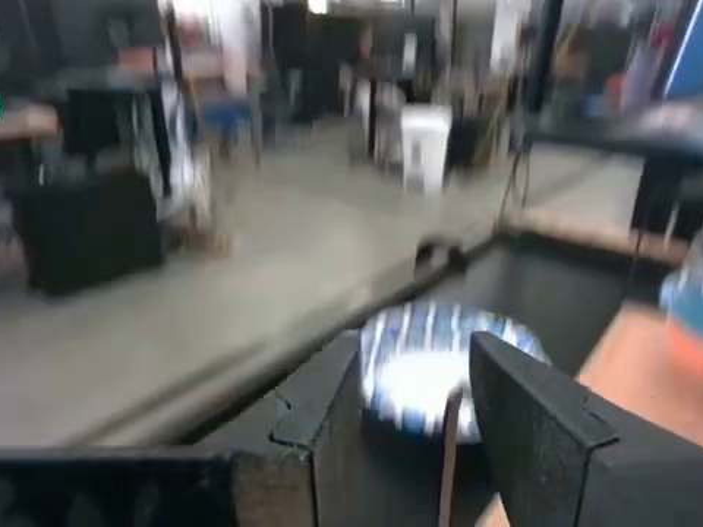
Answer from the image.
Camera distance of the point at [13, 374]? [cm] 184.7 cm
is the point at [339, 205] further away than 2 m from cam yes
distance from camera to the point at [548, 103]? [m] 1.254 m
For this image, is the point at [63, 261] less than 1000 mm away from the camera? no
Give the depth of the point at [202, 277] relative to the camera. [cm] 257.9 cm
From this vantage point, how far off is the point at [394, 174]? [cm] 430.7 cm
